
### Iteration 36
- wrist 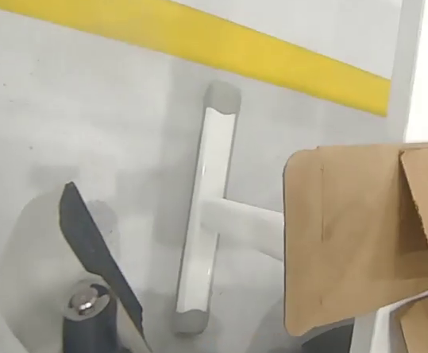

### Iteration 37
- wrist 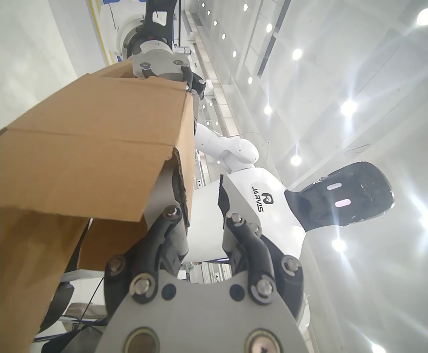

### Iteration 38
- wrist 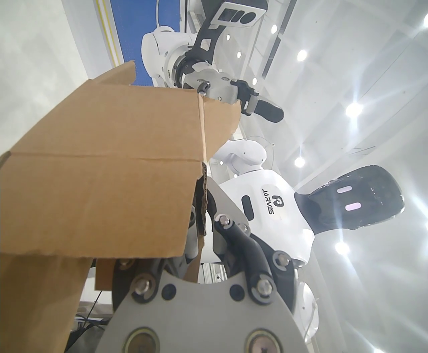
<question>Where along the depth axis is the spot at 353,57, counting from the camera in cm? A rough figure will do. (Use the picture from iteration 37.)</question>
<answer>302 cm</answer>
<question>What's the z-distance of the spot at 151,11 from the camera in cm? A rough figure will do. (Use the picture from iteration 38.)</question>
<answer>207 cm</answer>
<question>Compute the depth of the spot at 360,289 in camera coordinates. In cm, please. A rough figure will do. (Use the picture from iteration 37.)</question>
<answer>319 cm</answer>
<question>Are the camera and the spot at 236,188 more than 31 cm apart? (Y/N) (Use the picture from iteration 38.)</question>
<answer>Y</answer>
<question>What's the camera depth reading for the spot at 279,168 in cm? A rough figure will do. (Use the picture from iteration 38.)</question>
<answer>517 cm</answer>
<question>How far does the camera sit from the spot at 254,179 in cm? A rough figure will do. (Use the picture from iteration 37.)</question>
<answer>45 cm</answer>
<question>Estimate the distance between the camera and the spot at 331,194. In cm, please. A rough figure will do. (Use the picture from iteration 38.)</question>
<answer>46 cm</answer>
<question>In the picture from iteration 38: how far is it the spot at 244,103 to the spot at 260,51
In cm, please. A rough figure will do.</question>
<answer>631 cm</answer>
